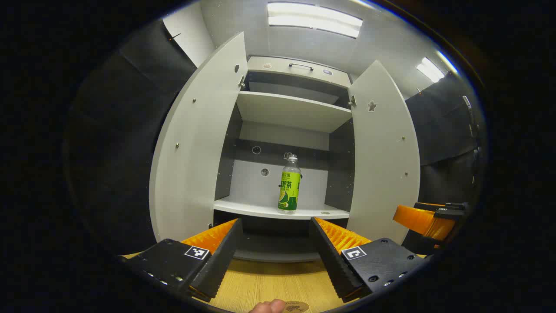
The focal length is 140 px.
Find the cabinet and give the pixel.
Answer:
(293, 111)

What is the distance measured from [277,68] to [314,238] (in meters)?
0.643

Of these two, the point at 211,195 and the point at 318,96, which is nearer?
the point at 211,195

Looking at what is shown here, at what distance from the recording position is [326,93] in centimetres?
56.4

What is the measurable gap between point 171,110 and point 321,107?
1.596 ft

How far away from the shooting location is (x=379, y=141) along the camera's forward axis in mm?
316

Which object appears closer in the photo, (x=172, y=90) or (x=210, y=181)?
(x=210, y=181)

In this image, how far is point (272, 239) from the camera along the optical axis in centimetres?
50.8

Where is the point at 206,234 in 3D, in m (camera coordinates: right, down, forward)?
(-0.066, 0.081, 0.095)

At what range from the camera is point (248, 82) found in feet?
1.762

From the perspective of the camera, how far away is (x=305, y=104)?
18.78 inches

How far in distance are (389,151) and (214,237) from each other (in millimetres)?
405

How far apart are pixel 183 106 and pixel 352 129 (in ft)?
1.790

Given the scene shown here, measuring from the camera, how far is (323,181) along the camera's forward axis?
0.660 metres

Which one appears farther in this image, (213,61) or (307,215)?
(307,215)

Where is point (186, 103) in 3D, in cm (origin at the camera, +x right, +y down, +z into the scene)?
(-14.4, -9.8, 16.7)

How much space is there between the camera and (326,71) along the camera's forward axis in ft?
1.635

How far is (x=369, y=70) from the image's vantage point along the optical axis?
1.042 feet
